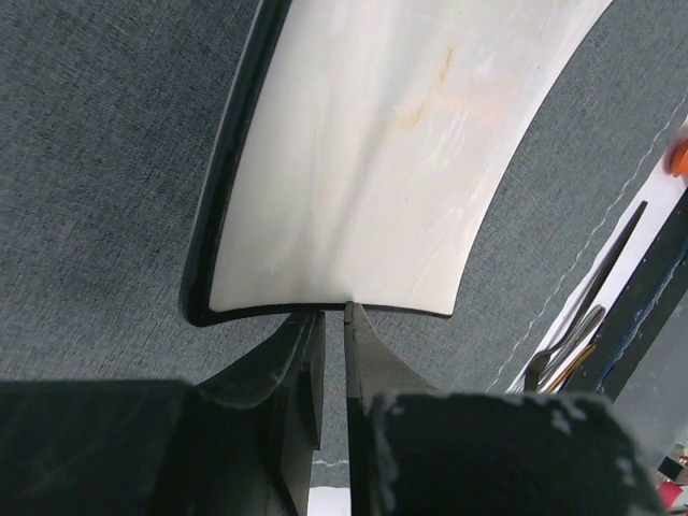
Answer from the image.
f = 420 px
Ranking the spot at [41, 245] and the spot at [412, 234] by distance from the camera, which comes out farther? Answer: spot at [412, 234]
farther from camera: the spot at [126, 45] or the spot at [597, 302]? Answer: spot at [597, 302]
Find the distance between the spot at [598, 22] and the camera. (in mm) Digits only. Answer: 255
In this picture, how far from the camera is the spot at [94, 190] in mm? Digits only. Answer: 157
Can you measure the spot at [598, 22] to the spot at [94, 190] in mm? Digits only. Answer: 293
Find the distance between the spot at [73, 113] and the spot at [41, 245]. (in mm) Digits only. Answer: 51
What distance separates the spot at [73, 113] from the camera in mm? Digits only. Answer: 143
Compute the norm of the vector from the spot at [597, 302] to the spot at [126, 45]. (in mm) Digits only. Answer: 410
